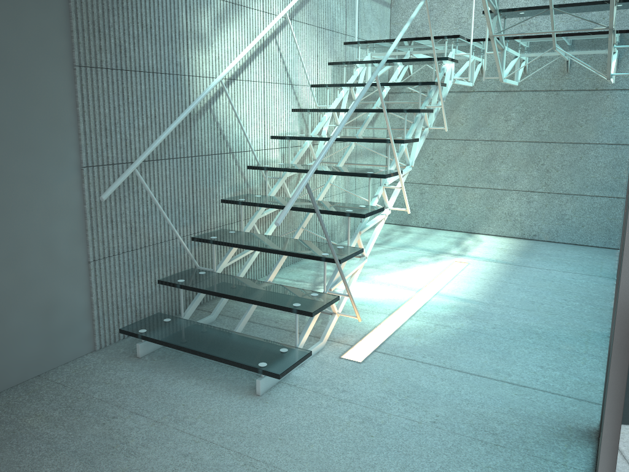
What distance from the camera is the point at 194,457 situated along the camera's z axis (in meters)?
1.66

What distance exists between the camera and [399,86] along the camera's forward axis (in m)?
3.32

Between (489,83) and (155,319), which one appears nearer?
(155,319)

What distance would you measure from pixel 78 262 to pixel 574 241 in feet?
12.2

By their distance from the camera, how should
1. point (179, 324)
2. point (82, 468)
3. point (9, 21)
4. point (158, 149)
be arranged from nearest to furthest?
point (82, 468), point (9, 21), point (179, 324), point (158, 149)

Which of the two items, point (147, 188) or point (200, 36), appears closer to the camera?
point (147, 188)

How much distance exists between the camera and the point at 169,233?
271 centimetres

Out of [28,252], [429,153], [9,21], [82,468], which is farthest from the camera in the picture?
[429,153]

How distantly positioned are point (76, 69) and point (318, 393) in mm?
1584

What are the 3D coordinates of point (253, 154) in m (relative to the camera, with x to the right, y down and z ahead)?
(-0.35, -0.36, 3.11)

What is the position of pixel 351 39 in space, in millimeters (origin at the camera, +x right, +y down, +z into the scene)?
(283, -1377, 4213)

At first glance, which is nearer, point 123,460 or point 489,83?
point 123,460

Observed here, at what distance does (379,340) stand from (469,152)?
104 inches

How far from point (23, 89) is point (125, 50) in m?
0.51

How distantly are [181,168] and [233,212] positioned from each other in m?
0.50

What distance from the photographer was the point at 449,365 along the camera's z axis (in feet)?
7.45

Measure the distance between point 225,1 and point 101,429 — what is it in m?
2.16

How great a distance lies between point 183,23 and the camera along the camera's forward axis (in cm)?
266

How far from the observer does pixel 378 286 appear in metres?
3.30

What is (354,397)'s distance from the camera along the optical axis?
202 centimetres

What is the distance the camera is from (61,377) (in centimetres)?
216

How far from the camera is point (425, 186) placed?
16.1 ft

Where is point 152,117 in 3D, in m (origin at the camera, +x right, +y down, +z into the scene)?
(-0.76, -0.46, 2.54)
